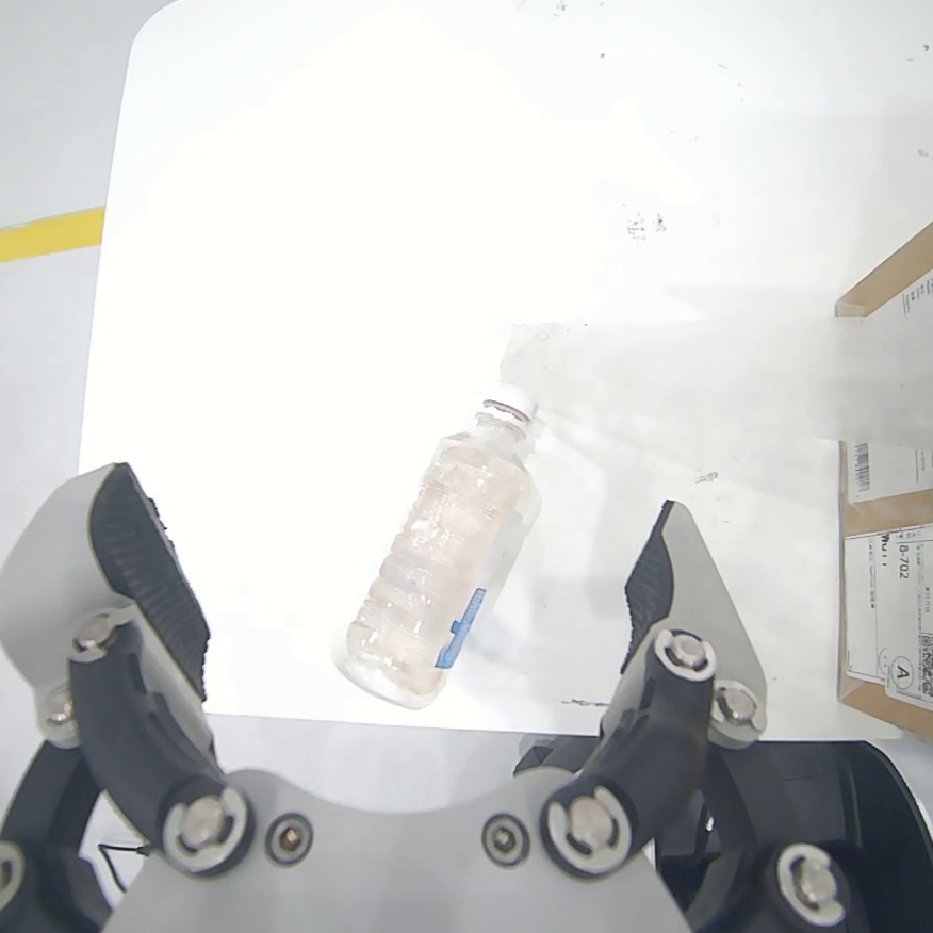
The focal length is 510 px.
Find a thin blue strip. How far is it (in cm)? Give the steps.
Location: (459, 631)
Opposite edges: (441, 669), (479, 588)
Span in pixels = sqrt((479 - 441)**2 + (669 - 588)**2) = 89 px
True span ~ 4.6 cm
Depth = focal length * true span / span in pixels = 510 * 4.6 / 89 = 26.4 cm
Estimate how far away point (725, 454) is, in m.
0.298
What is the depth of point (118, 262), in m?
0.397
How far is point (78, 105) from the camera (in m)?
1.219
